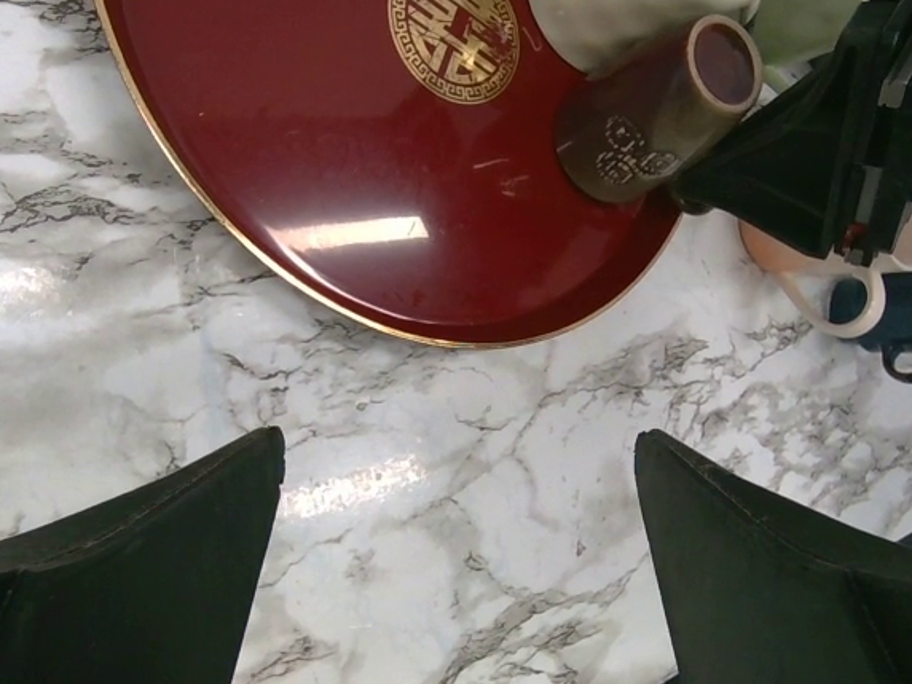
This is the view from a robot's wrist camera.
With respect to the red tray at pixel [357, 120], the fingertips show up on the right side of the frame.
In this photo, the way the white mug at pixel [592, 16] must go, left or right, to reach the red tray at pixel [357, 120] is left.
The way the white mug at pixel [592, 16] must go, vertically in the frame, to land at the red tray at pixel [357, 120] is down.
